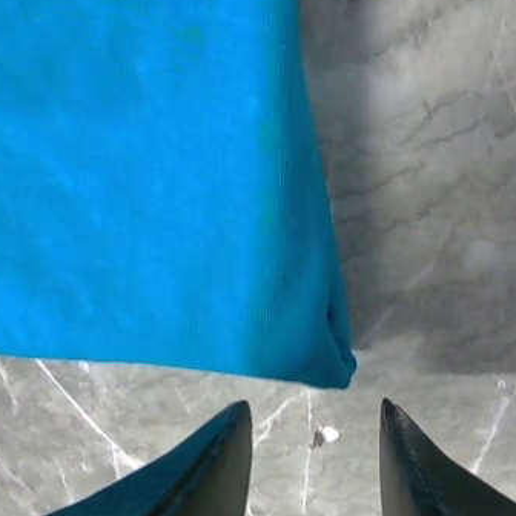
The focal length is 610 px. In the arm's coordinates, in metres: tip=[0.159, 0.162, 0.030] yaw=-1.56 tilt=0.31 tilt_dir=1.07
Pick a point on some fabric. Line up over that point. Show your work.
Fabric: at (79, 168)
Where the gripper would land: (337, 358)
Gap right in the image ≈ -0.052 m
Gap up in the image ≈ 0.057 m
Image right, in the arm's axes = (cos(yaw), sin(yaw)) = (cos(-1.56), sin(-1.56)) = (0.011, -1.000)
Image up, in the arm's axes = (-sin(yaw), cos(yaw)) = (1.000, 0.011)
Move = gap right * image right + gap up * image up = -0.052 * (0.011, -1.000) + 0.057 * (1.000, 0.011) = (0.056, 0.053) m
New position = tip + move = (0.159, 0.162) + (0.056, 0.053) = (0.215, 0.215) m
Distance to move = sqrt(0.056^2 + 0.053^2) = 0.077 m
Lined up before moving (within 0.02 m)? 0.077 >= 0.02, so no
